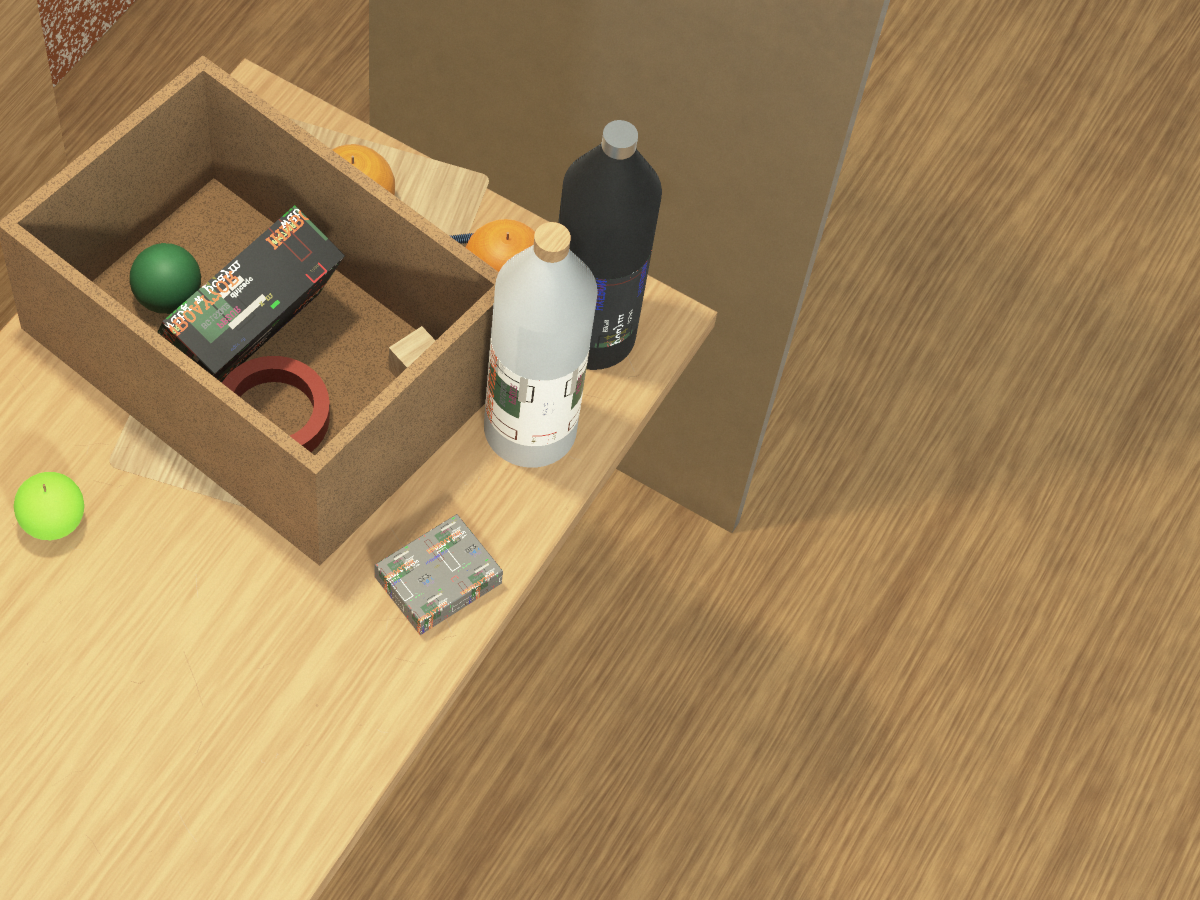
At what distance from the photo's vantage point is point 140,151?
2161 millimetres

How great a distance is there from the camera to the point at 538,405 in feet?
6.829

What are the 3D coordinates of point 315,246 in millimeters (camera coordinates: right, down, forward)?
(-262, -188, 2152)

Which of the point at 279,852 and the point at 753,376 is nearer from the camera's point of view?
the point at 279,852

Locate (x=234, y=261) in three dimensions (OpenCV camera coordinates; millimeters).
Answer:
(-332, -171, 2121)

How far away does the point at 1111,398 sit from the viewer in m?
3.287

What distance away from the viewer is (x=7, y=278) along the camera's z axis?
2.813 meters

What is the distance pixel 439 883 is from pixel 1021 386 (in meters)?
1.093

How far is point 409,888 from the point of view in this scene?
112.00 inches

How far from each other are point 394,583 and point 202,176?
1.596ft

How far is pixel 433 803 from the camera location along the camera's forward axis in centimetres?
290.2

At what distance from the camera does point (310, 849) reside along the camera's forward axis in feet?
6.483

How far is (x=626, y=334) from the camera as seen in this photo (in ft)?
7.233

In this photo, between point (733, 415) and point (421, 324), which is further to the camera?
point (733, 415)

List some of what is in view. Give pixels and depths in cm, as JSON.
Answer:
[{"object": "bottle", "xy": [613, 235], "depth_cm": 204.5}]

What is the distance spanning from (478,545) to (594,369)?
236mm

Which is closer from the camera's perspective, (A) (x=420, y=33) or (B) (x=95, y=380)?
(B) (x=95, y=380)

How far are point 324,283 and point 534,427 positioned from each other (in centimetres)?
26.2
